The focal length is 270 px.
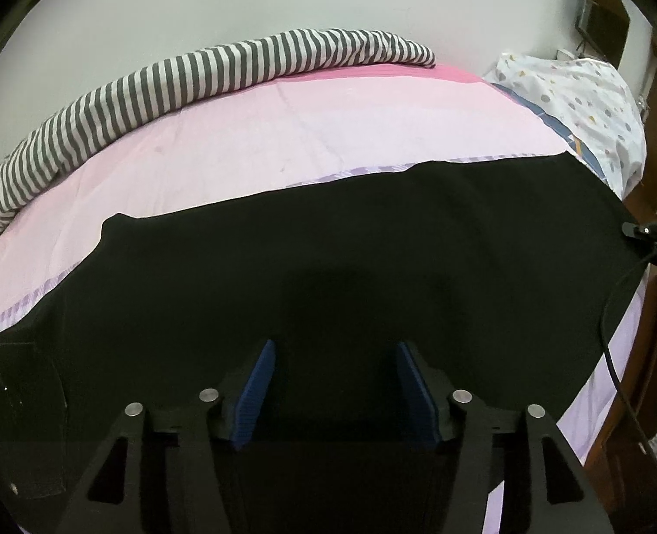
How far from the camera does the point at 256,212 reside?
0.168 metres

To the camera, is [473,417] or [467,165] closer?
[473,417]

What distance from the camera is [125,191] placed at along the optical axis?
20.0 cm

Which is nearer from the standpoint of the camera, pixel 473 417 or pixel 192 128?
pixel 473 417

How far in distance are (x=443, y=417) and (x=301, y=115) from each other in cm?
29.3

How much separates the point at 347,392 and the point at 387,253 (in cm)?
8.1

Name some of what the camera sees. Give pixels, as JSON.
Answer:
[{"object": "thin black cable", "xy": [611, 365]}]

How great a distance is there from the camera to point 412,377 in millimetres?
90

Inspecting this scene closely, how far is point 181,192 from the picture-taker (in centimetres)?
19.3

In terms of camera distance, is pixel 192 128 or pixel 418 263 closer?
pixel 418 263

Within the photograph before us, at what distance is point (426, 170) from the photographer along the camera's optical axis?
7.84 inches

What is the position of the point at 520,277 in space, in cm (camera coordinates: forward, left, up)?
(14.6, -12.9, -0.6)

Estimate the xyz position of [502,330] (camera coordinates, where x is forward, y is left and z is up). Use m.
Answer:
(0.126, -0.099, -0.036)

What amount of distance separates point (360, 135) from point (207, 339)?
0.714ft

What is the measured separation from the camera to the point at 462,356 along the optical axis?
119 mm

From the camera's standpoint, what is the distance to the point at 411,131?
0.245 m

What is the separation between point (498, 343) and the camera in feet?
0.398

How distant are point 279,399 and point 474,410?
0.269 ft
